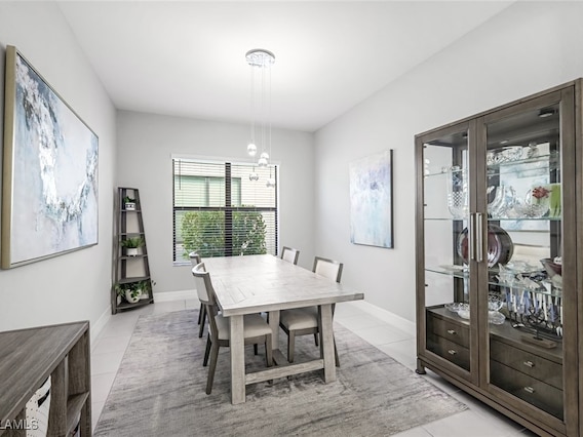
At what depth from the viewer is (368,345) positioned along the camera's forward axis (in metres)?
2.99

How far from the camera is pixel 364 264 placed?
4.12 meters

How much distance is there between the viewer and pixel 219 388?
2.25m

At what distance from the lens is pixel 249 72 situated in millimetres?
3286

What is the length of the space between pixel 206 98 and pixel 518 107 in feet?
11.5

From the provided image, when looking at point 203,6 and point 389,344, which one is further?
point 389,344

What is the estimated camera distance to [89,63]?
3.12 meters

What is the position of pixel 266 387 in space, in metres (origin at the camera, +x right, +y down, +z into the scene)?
(-0.19, 1.26, 2.25)

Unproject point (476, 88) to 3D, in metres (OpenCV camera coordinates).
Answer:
(1.58, -1.11, 2.54)

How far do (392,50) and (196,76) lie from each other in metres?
2.11

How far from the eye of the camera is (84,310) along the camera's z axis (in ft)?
9.42

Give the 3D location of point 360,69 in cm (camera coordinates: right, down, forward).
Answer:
(75, -162, 324)

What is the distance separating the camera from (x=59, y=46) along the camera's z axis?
7.61 ft

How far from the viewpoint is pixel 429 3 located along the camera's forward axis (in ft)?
7.31

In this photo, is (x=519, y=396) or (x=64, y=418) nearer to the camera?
(x=64, y=418)

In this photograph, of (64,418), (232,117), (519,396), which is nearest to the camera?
(64,418)

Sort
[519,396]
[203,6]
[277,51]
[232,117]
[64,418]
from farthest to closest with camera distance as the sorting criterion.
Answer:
[232,117] → [277,51] → [203,6] → [519,396] → [64,418]

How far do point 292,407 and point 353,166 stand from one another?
3199 mm

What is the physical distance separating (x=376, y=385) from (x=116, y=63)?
12.7 ft

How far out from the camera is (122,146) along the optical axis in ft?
14.9

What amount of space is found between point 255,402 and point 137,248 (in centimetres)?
319

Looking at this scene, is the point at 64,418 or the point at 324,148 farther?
the point at 324,148

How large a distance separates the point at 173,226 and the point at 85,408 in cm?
354
